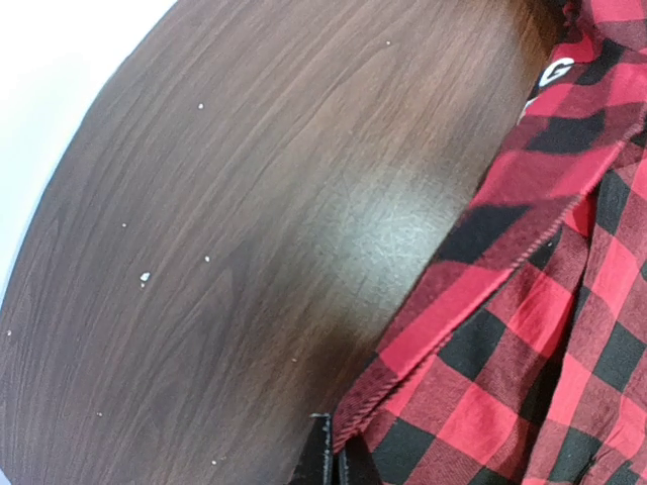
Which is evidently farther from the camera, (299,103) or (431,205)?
(299,103)

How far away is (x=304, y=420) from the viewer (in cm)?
19.4

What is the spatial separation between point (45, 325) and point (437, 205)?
13.50 inches

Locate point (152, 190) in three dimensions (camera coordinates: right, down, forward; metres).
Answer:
(-0.137, -0.048, 0.232)

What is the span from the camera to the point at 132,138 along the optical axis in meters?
0.243

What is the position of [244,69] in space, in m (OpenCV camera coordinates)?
(-0.070, -0.146, 0.238)

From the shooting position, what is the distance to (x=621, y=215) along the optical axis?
164 mm

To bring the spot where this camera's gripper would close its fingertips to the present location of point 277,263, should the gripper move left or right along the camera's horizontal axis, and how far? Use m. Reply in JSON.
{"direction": "left", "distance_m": 0.035}

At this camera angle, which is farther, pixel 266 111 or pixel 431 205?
pixel 266 111

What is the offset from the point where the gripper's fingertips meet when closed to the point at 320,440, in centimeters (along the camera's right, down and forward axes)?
(-0.4, -0.6, -1.7)

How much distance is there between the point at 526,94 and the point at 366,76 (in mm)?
121

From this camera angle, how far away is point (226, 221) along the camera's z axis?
21.9 centimetres

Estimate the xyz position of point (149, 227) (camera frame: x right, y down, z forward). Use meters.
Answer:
(-0.136, -0.019, 0.227)

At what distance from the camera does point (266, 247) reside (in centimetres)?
21.3

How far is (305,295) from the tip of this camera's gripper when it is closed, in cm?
11.7

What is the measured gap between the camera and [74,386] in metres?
0.219

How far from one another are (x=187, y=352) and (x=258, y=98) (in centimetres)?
18.8

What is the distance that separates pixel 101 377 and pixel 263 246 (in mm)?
174

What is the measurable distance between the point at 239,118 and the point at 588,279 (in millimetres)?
260

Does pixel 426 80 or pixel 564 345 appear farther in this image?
pixel 426 80

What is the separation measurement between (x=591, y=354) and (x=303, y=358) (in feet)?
0.607

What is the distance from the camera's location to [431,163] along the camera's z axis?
0.681 feet

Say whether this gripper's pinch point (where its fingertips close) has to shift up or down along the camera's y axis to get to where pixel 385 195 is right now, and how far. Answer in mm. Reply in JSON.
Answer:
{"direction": "up", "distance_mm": 89}

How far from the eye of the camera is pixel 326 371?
0.646 feet

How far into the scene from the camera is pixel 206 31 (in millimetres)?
252
